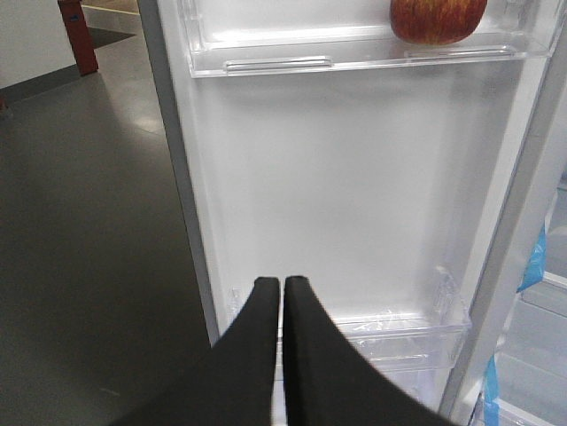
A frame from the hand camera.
Question: How far is the spot at column 348, row 285 from me, looking through this camera?
Answer: Approx. 21.3 inches.

Question: Work out how far the spot at column 72, row 349 is from the camera's viewpoint.
Answer: Approx. 55.8 inches.

Question: Can you tell how far the spot at column 339, row 101 is from the camera?
Answer: Approx. 15.8 inches.

Question: How much distance separates the camera from the spot at column 61, row 284?
Answer: Approx. 65.5 inches.

Question: Is the separation between the spot at column 268, row 236 and the camera under 31 inches? (yes/no)
Answer: Yes.

Question: the spot at column 166, row 364 vs the spot at column 499, row 328, which is further away
Answer: The spot at column 166, row 364.

Question: How far are the spot at column 61, row 284 and the spot at column 268, row 236 from each other?
Answer: Approx. 57.7 inches.

